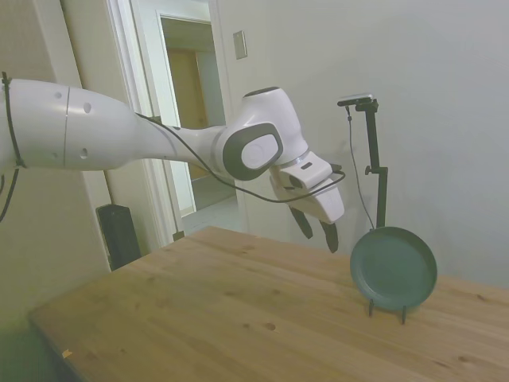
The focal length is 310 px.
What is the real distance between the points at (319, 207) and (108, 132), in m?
0.36
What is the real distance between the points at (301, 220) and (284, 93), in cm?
28.8
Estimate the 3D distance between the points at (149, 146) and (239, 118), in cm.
15.7
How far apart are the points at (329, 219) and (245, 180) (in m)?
0.17
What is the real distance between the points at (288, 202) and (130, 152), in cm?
35.1
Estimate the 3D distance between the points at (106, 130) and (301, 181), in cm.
30.8
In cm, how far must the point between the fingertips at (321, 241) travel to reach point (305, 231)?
4.5
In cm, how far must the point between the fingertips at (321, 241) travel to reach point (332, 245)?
5.2
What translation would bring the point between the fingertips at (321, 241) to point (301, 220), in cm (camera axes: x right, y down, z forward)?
-4.3, -4.4, 1.5
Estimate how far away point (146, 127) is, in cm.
50.4
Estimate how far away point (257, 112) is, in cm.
51.8
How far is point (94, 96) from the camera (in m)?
0.39
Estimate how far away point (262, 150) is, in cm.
50.8
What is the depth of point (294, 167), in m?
0.56
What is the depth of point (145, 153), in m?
0.52
